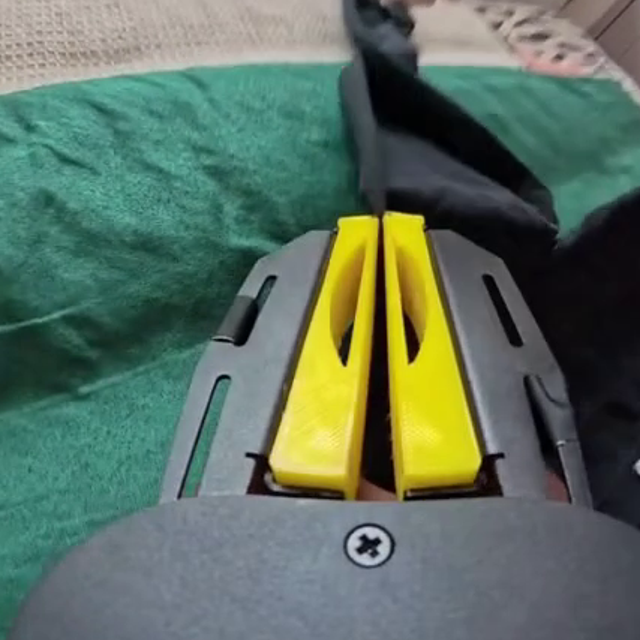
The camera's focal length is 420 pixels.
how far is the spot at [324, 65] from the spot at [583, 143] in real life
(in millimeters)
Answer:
around 514 mm
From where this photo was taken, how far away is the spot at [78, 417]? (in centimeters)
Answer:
around 26.1 cm
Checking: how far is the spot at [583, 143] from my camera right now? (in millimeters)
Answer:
around 618 mm
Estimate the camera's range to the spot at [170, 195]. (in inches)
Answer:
around 12.2 in
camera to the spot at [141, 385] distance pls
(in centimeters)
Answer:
around 28.3 cm
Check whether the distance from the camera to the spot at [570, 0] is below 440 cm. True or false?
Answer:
true
